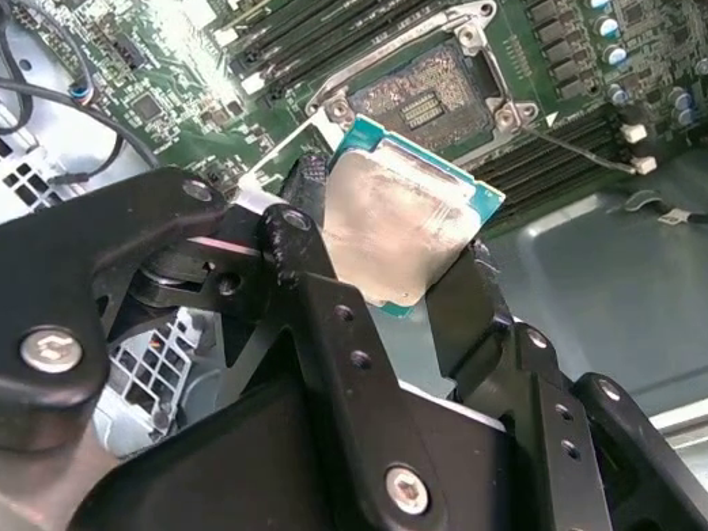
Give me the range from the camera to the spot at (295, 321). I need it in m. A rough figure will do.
0.09 m.
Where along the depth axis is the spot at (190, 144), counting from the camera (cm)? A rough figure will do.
29 cm.
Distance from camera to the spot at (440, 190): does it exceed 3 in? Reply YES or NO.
YES.
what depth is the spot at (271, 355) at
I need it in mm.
93 mm.
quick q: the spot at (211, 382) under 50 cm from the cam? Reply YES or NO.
YES.
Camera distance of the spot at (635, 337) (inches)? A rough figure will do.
9 in.
